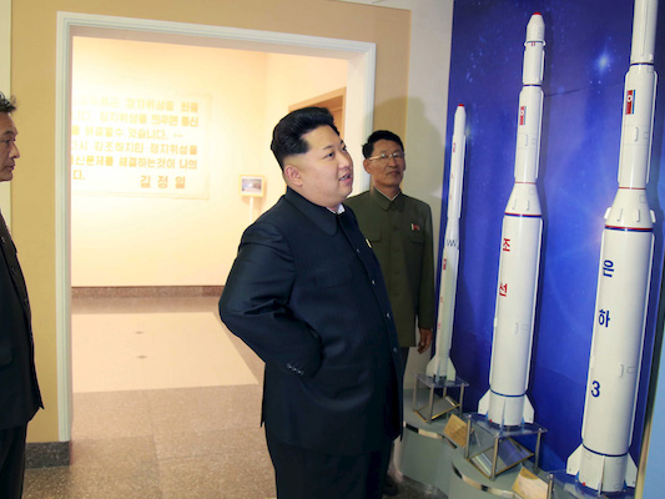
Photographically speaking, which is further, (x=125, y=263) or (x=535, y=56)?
(x=125, y=263)

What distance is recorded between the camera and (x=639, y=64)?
6.56 feet

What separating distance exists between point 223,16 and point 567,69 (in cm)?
170

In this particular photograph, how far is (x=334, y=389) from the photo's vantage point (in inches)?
63.6

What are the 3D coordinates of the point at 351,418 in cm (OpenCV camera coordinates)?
(5, 43, 161)

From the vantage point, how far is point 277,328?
5.04 ft

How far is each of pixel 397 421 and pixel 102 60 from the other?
6.44m

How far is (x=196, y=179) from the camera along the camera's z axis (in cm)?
744

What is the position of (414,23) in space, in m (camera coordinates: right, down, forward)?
(0.46, -1.26, 3.50)

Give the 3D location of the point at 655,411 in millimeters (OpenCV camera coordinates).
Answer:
(705, 353, 1380)

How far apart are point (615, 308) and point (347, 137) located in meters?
1.93

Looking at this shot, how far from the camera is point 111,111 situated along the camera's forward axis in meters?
7.04

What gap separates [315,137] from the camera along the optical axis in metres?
1.66

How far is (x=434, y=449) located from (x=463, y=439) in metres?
0.29

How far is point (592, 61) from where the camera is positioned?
245cm

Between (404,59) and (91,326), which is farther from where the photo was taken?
(91,326)

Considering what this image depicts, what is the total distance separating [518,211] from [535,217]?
0.24ft

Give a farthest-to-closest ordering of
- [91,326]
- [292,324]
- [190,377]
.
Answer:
1. [91,326]
2. [190,377]
3. [292,324]

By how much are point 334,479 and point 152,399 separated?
279 cm

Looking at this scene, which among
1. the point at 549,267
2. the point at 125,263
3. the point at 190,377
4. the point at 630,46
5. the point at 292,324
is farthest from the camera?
the point at 125,263

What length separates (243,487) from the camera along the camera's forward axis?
2.99m

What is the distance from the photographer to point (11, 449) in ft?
6.34
